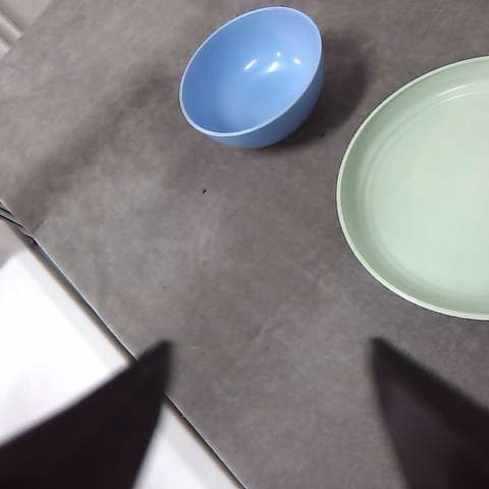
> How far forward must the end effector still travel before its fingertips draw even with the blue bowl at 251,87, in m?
0.374 meters.
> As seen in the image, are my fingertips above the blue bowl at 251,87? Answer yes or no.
No.
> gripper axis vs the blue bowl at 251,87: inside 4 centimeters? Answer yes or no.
No.
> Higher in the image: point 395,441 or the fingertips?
The fingertips.
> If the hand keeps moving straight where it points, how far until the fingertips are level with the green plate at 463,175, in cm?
23.0 centimeters.
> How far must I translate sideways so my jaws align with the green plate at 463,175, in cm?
Right: 14.2 centimeters.
